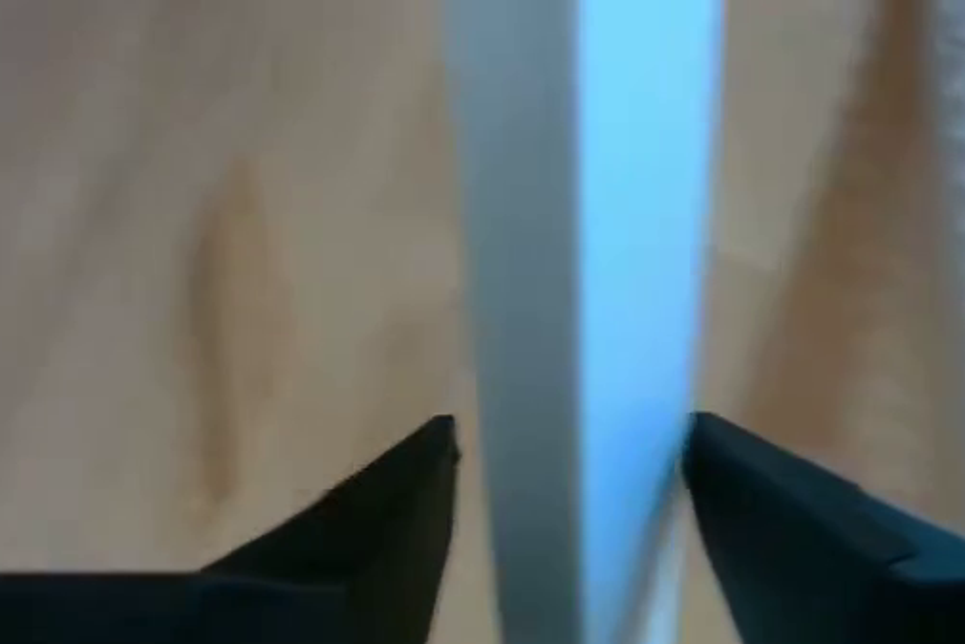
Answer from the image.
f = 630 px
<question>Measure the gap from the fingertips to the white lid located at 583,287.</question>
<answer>Measured from the fingertips, the white lid located at 583,287 is 42 millimeters away.</answer>
